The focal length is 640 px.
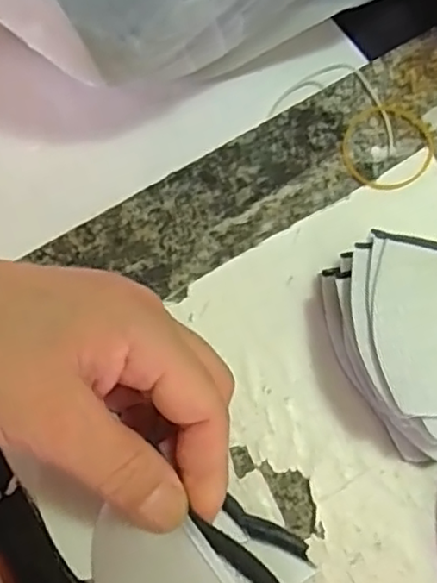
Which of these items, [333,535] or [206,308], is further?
[206,308]

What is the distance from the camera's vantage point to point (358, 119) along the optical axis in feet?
1.08

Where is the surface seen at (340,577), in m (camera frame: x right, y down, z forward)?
(0.052, 0.123, 0.268)

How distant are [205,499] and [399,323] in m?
0.10

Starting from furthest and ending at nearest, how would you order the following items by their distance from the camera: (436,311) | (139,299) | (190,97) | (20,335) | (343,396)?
1. (190,97)
2. (343,396)
3. (436,311)
4. (139,299)
5. (20,335)

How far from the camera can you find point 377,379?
0.25 m

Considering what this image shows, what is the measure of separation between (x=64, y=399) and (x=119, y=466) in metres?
0.03

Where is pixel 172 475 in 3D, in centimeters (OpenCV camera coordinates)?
(-1.6, 6.3, 21.8)

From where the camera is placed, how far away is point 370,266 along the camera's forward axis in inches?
10.36

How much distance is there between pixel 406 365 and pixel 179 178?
147 millimetres

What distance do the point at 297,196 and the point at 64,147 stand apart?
134mm

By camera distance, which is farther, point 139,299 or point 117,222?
point 117,222

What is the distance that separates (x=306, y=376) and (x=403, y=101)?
152 mm

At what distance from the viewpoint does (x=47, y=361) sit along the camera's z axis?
0.634 ft

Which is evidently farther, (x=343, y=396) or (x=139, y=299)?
(x=343, y=396)

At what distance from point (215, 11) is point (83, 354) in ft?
0.59

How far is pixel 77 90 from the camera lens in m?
0.37

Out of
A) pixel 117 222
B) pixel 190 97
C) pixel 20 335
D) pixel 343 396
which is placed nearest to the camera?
pixel 20 335

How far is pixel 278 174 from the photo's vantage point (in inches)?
12.68

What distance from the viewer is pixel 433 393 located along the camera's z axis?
244 millimetres

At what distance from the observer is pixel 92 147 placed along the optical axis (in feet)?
1.19

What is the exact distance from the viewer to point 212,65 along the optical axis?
1.170 ft

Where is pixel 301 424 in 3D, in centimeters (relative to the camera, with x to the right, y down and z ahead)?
(3.8, 6.1, 28.7)
